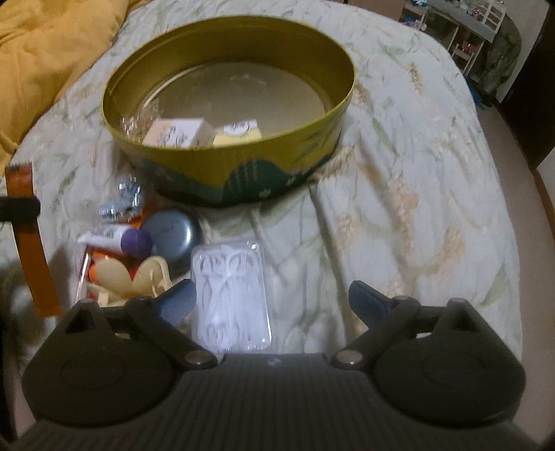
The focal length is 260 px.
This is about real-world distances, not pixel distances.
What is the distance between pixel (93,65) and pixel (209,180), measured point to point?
Approximately 42.8 centimeters.

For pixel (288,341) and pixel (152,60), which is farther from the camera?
My answer is pixel (152,60).

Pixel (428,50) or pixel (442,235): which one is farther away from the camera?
It would be pixel (428,50).

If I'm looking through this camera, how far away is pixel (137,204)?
Close to 20.4 centimeters.

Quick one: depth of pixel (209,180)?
20.5 centimeters from the camera.

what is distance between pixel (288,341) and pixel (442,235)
Around 17.9 centimeters.

